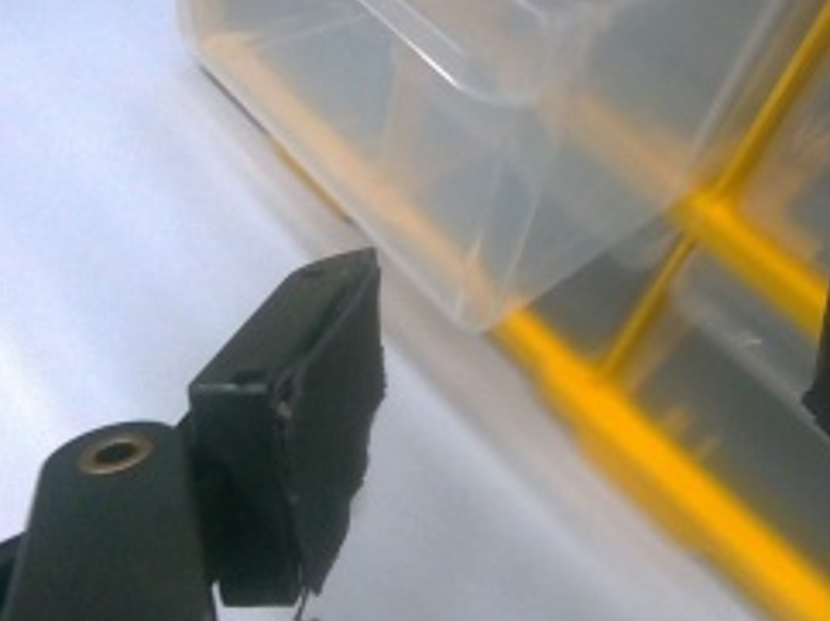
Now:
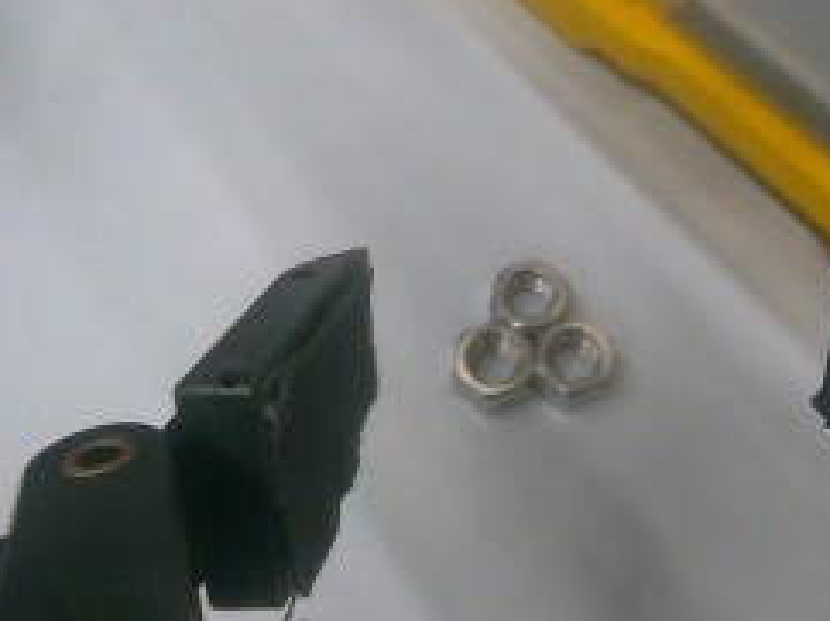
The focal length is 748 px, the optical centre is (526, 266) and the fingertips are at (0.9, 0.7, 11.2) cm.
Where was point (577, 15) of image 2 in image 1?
[340, 188]
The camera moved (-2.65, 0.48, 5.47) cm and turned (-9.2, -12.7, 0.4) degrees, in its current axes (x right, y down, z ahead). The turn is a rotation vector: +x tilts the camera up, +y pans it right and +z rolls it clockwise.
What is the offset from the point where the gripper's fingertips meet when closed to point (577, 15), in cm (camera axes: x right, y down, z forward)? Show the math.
In image 1: (340, 188)
Lens distortion: small
Corrected for the turn = (340, 188) rotated by (9.2, 12.7, -0.4) degrees = (506, 68)
Shift in x = 506 - 577 = -71 px
Pixels from centre = 506 - 526 = -20 px
Depth = (focal length · move right - pixels from centre · move ahead) / shift = (748 · (-2.65) - (-20) · 5.47) / (-71) = (-1982.2 - (-109.4)) / (-71) = -1872.8 / (-71) = 26.4 cm
Right of the camera = (x - centre x) · depth / focal length = (577 - 526) · 26.4 / 748 = 1.8 cm
Down from the camera = (y - centre y) · depth / focal length = (15 - 266) · 26.4 / 748 = -8.9 cm
Offset = (right, down, depth) - fingertips = (1.8, -8.9, 26.4) - (0.9, 0.7, 11.2) = (0.9, -9.6, 15.2) cm
Would the fingertips close on that exact spot? no
